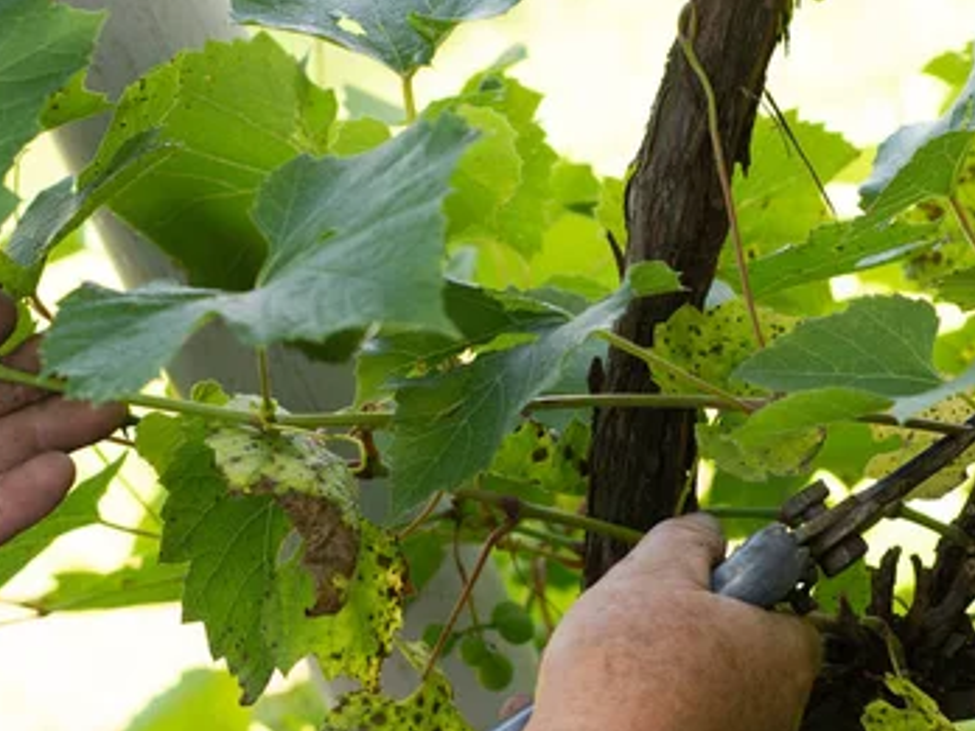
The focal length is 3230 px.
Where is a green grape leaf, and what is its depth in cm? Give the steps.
Location: (306, 270)
Endpoints: (54, 371), (469, 141)
Size in pixels = sqrt((469 - 54)**2 + (371 - 141)**2) = 474 px
Physical size ~ 11.0 cm
Depth = focal length * physical size / size in pixels = 3230 * 11.0 / 474 = 75.0 cm
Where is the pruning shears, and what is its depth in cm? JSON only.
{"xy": [743, 581], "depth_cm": 85.4}
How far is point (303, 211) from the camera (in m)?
0.79
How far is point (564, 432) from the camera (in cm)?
98.3
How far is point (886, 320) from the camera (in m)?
0.82
